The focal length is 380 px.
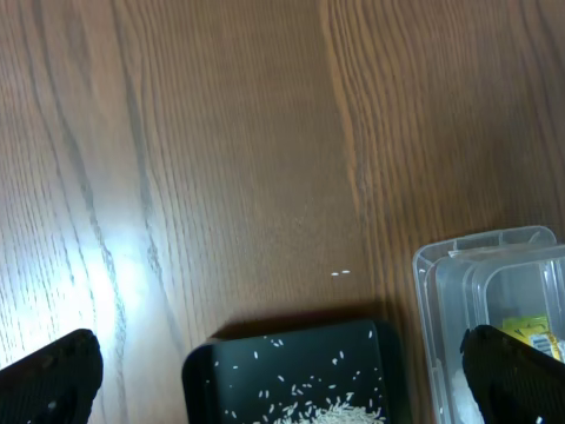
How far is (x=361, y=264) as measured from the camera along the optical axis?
0.37 metres

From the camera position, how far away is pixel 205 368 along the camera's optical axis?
1.168 ft

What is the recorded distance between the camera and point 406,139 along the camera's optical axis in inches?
14.60

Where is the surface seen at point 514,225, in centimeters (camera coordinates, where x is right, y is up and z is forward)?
(22.8, -1.3, 37.5)

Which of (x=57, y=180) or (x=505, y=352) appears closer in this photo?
(x=505, y=352)

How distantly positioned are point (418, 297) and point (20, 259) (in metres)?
0.38

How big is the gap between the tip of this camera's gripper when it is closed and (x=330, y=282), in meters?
0.28

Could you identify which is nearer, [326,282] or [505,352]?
[505,352]

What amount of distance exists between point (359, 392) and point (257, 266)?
0.510 ft

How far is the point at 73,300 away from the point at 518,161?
1.472ft

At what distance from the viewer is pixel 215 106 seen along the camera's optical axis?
0.36 m

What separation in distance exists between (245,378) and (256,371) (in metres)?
0.01

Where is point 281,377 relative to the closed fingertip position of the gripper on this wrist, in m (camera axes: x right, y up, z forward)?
(0.001, -0.123, 0.265)

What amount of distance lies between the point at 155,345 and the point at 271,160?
20.5cm

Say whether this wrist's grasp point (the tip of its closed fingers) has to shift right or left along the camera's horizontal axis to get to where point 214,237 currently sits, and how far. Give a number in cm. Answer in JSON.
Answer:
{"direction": "left", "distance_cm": 6.2}

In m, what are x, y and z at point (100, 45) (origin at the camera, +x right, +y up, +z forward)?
(-0.172, 0.157, 0.357)

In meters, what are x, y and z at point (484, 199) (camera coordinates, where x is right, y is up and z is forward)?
(0.198, 0.012, 0.374)

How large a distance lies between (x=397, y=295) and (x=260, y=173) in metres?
0.17

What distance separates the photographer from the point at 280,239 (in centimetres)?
36.4

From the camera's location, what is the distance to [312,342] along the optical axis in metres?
0.36

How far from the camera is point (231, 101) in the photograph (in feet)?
1.19

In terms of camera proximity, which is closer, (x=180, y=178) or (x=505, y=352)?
(x=505, y=352)

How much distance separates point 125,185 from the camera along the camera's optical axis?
357mm

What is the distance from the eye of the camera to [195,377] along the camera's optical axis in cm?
35.3

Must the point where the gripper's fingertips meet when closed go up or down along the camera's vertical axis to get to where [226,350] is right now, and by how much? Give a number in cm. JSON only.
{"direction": "down", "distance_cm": 9.6}
